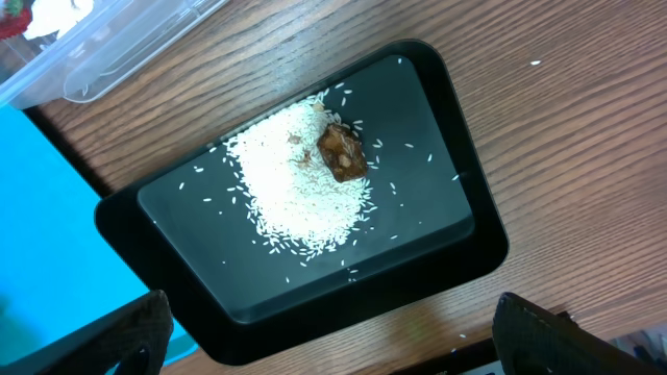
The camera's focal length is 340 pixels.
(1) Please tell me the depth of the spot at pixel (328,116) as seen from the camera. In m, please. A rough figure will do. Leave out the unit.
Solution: 0.25
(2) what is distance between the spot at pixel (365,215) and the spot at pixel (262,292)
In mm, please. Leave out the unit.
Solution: 126
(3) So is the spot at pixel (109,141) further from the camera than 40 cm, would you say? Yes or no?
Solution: no
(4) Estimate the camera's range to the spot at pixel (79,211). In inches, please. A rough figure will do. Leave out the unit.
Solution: 11
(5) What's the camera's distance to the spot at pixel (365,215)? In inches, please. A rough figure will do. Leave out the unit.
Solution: 11
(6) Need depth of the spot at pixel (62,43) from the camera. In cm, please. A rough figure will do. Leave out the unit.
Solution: 14
